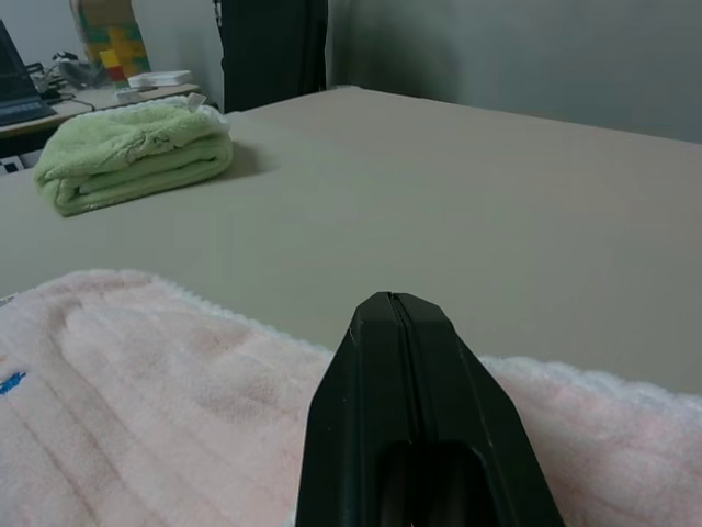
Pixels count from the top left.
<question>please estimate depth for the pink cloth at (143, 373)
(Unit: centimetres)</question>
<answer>I'd estimate 16.3 centimetres.</answer>
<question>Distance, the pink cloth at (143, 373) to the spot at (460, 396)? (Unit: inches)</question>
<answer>About 5.5 inches.</answer>
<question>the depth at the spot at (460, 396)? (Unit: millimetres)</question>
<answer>Around 63 millimetres.</answer>
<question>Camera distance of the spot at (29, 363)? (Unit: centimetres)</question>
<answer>Approximately 17.6 centimetres.</answer>
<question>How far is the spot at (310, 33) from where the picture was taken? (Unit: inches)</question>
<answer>Somewhere near 31.6 inches.</answer>
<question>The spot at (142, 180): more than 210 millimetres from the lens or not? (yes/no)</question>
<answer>yes</answer>
